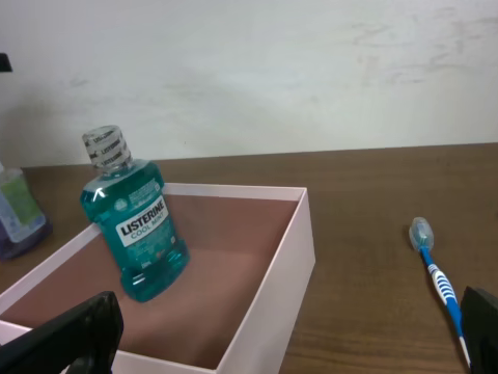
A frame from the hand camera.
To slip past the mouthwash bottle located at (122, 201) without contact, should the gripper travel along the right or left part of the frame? right
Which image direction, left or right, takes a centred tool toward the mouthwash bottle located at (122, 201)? left
